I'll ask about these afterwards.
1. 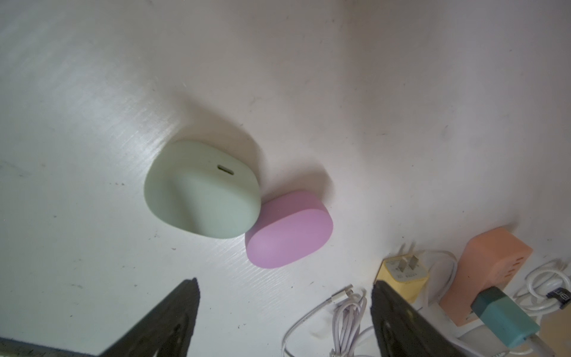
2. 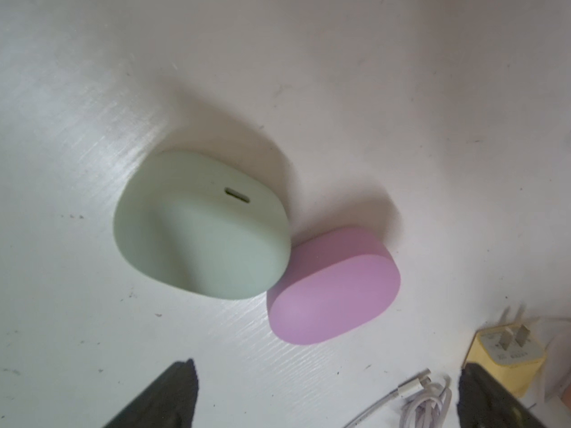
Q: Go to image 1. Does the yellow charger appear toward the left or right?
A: Right
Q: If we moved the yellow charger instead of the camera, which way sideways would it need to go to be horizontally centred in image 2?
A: Left
